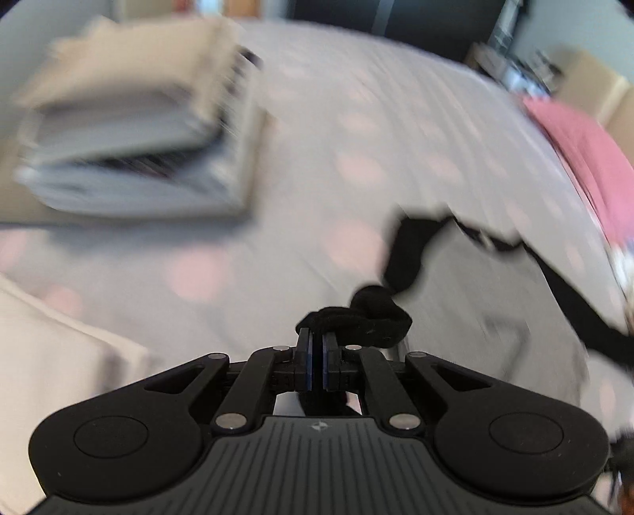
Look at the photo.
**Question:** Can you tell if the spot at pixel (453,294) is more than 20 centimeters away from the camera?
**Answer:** Yep.

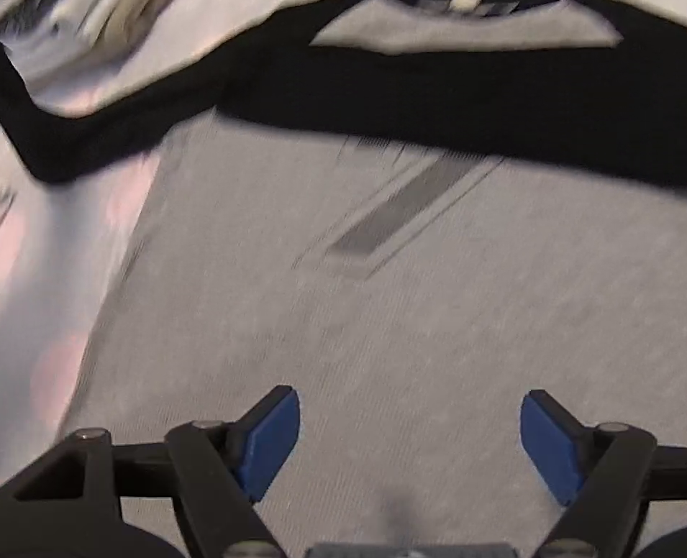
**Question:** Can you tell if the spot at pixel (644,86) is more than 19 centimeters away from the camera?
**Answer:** Yep.

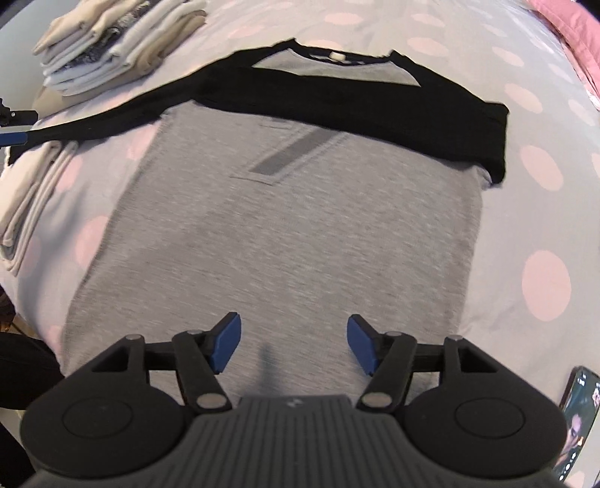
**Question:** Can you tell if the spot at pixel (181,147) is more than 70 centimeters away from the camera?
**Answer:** Nope.

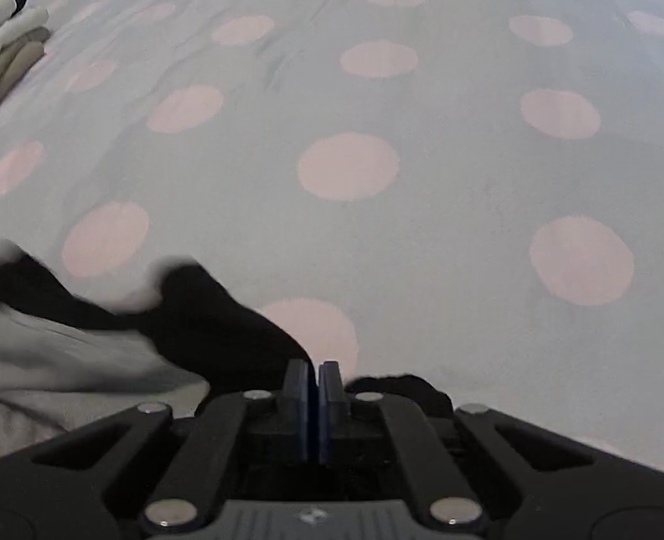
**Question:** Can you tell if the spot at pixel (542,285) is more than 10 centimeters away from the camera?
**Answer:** Yep.

